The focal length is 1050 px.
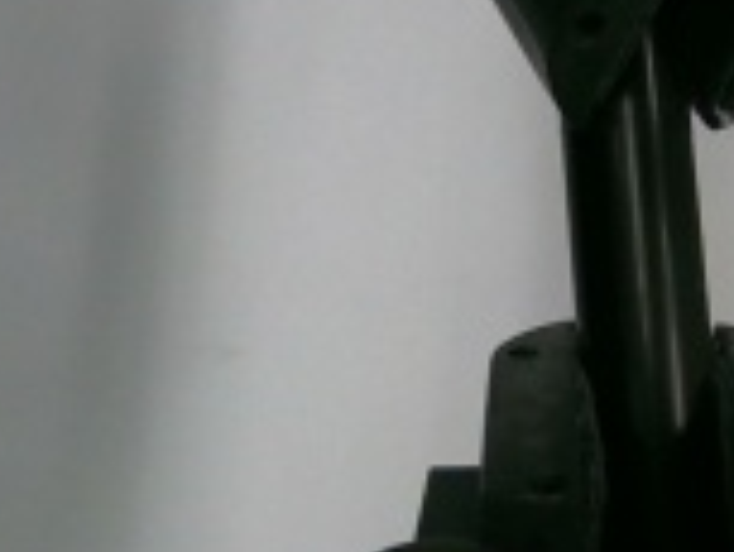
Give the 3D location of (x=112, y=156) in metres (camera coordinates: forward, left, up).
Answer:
(0.186, 0.041, 0.020)

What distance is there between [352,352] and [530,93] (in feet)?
0.224

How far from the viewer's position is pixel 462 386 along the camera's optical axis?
0.665 ft

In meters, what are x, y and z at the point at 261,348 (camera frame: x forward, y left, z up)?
(0.189, 0.018, -0.013)

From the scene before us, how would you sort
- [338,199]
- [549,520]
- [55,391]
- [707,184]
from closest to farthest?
[549,520] < [55,391] < [338,199] < [707,184]

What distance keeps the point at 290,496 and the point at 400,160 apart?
67mm

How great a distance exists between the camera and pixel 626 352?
80 millimetres

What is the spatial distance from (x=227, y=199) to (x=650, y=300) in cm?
12.2

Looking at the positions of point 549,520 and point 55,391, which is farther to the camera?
point 55,391

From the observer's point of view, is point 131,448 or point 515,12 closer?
point 515,12

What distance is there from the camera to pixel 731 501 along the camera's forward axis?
0.077 m

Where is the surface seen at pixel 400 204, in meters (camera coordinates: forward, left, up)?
(0.204, -0.007, 0.014)

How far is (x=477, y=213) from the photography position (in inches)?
8.26

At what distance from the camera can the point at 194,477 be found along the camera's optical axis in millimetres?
181

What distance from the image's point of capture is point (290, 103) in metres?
0.199

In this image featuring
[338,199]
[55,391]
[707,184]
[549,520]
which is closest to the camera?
[549,520]

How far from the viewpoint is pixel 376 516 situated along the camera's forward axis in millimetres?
192

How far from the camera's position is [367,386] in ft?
0.640

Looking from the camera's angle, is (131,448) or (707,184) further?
(707,184)

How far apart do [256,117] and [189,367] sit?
47mm

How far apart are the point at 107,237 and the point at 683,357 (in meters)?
0.124

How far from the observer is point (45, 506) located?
17.3cm

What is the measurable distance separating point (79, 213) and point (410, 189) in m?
0.060
